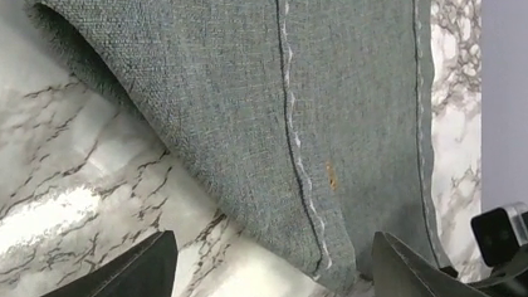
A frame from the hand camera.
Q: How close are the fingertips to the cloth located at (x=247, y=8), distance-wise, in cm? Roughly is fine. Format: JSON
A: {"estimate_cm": 13}
